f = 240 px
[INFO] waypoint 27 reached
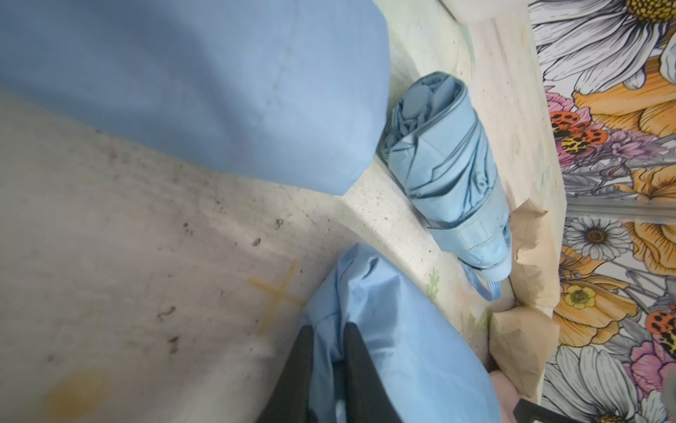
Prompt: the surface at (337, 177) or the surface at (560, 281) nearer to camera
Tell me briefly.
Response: The closer one is the surface at (337, 177).

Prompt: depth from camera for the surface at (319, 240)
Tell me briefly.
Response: The surface at (319, 240) sits about 11.6 cm away.

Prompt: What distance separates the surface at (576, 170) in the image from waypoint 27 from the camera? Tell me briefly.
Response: 61.2 cm.

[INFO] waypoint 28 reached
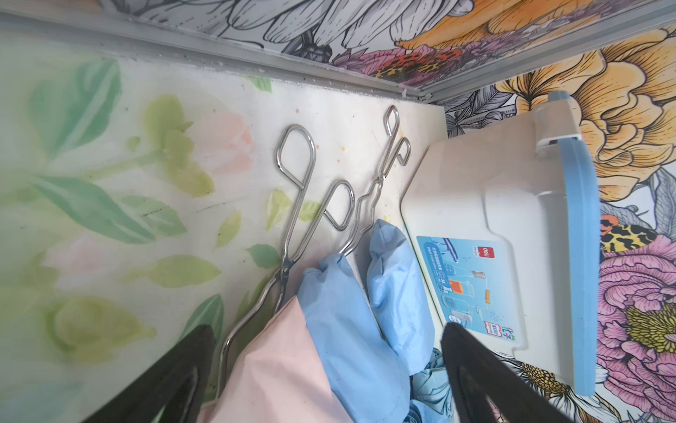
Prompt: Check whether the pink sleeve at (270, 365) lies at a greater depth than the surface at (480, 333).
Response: no

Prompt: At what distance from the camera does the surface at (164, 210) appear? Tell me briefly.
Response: I'd say 12.6 cm.

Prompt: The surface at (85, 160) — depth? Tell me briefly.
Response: Around 10.4 cm.

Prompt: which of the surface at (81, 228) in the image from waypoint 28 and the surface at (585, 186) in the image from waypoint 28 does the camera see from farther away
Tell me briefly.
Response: The surface at (585, 186) in the image from waypoint 28, by depth.

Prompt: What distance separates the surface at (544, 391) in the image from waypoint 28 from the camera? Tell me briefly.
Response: The depth is 57.0 cm.

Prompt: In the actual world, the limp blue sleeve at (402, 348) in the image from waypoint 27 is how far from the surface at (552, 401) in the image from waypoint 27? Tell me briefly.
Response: Roughly 84.7 cm in a straight line.

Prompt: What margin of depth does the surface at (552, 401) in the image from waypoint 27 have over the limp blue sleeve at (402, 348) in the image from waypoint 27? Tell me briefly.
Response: 50.9 cm farther.

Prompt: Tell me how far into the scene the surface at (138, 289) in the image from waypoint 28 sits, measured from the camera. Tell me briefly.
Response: Around 11.5 cm.

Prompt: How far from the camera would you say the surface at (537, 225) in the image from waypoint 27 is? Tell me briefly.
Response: That's 26.3 cm.

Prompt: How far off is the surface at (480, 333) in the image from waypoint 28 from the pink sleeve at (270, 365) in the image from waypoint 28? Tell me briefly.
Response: Roughly 37.2 cm.

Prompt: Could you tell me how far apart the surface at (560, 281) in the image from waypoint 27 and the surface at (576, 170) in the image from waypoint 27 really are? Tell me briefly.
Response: approx 29.8 cm

